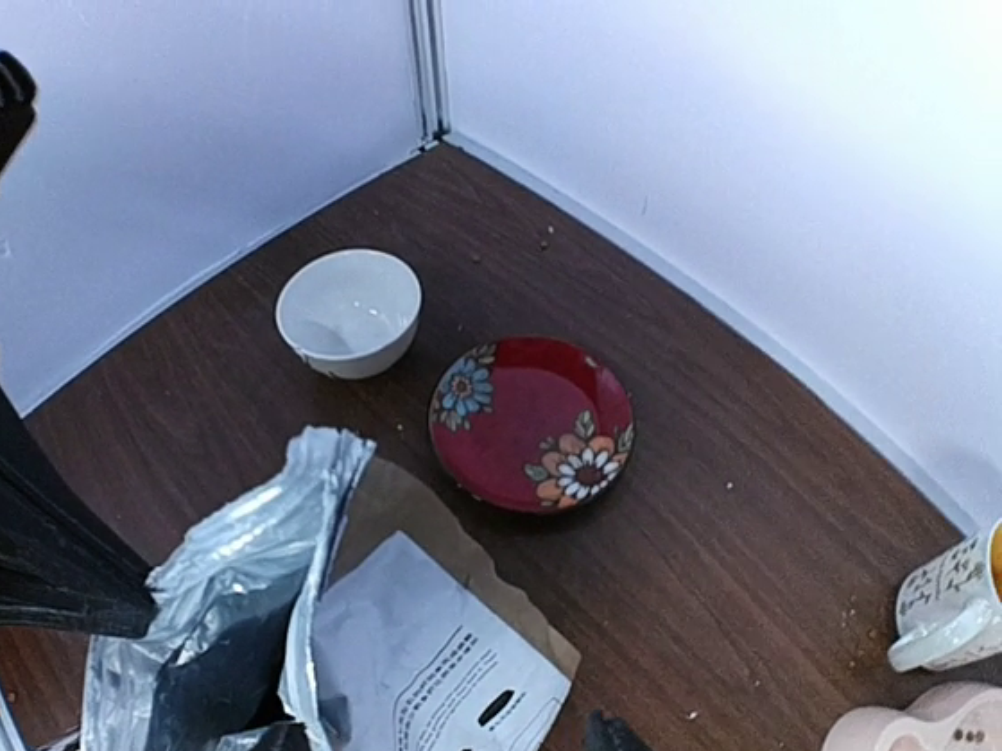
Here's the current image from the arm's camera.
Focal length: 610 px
Which is the far one, the mug or the red flowered saucer?
The red flowered saucer.
The red flowered saucer — how wide is it in reality?
Roughly 156 millimetres.
